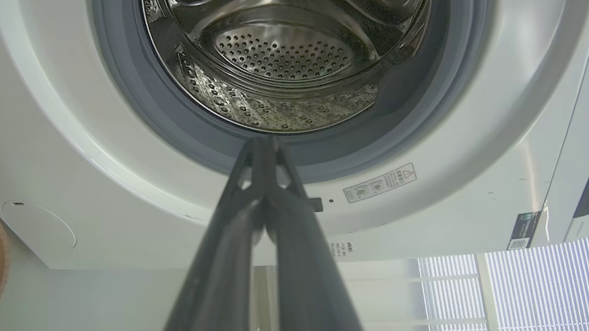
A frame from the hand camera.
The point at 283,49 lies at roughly 69.3 cm from the camera.
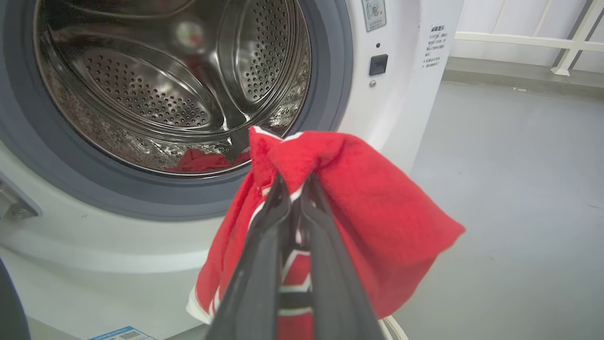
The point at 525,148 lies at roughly 88.0 cm from the camera.
